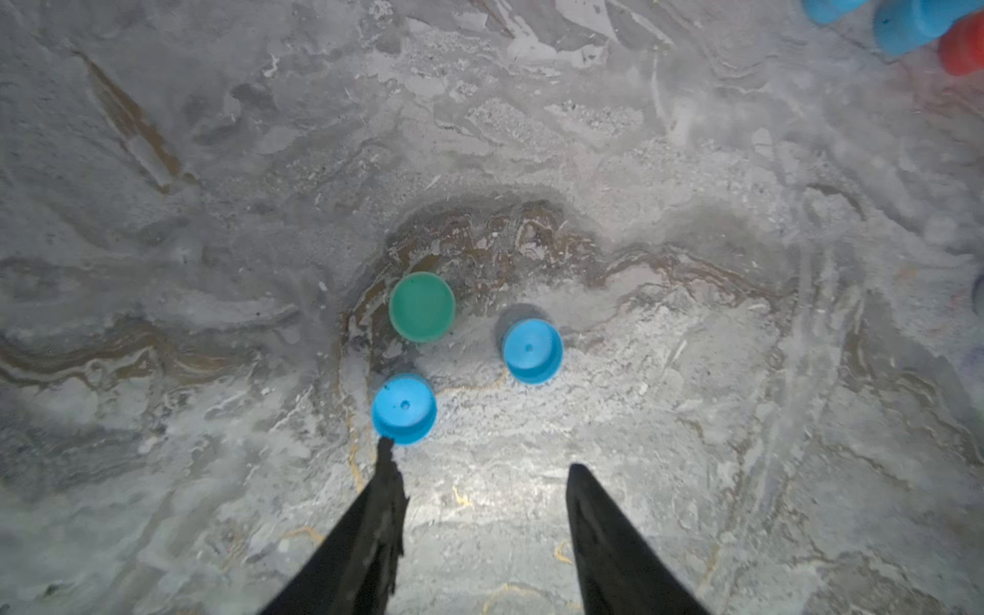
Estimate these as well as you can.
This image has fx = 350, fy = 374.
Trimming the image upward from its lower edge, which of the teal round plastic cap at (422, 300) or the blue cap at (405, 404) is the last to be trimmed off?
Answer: The teal round plastic cap.
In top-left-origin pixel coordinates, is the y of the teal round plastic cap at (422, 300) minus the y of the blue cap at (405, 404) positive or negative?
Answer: Negative.
